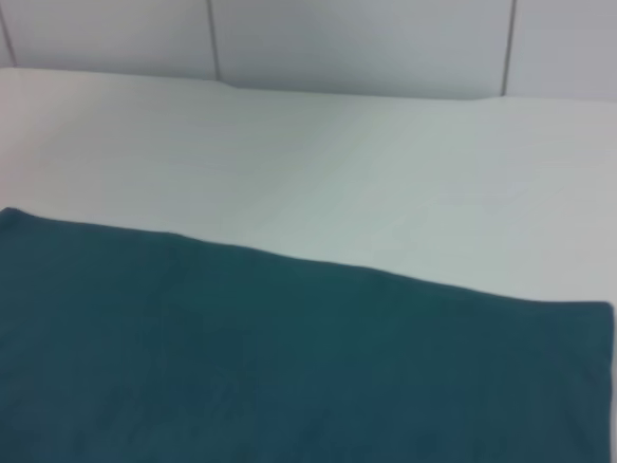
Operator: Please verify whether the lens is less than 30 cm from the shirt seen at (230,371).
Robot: No.
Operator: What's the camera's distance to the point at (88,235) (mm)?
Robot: Roughly 570 mm.
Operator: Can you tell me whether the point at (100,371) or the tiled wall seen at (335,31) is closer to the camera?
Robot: The closer one is the point at (100,371).
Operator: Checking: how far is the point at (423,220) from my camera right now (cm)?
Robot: That's 56.1 cm.
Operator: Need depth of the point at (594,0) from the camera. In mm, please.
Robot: About 713 mm from the camera.
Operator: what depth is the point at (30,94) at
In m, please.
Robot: 0.910 m from the camera.
